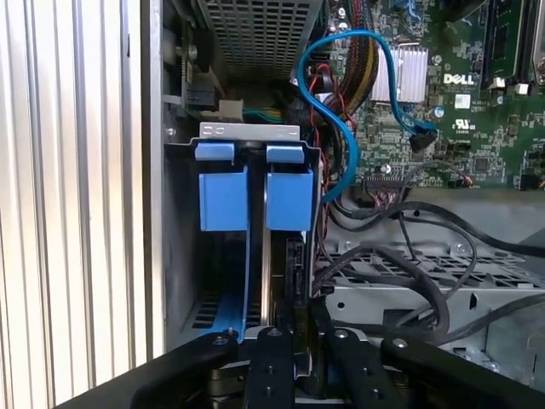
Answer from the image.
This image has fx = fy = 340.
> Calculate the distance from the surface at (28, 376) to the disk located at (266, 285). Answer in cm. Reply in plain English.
Somewhere around 29.7 centimeters.
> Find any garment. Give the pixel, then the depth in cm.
I don't see any garment in this image.
